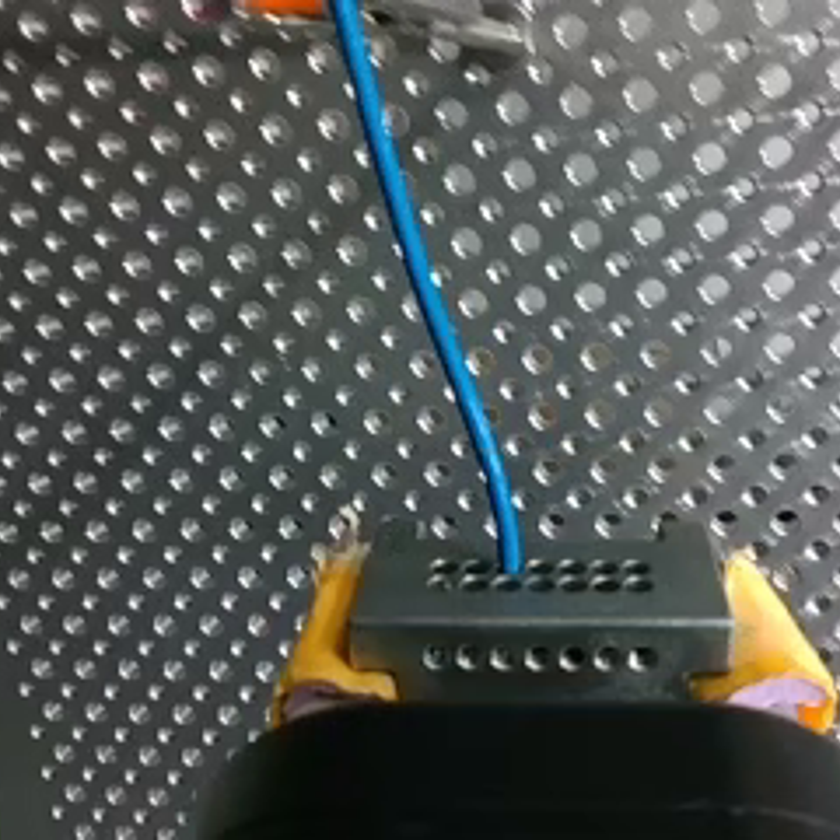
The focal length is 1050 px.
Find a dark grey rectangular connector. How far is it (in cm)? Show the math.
Position in the image: (593, 628)
Endpoints: (355, 612), (726, 612)
Size in the image = 726 − 355 = 371 px
Real size ≈ 4.0 cm
Depth = focal length × real size ÷ size in the image = 1050 × 4.0 ÷ 371 = 11.3 cm
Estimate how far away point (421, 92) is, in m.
0.34
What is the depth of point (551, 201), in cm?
34.0
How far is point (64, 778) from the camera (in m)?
0.45
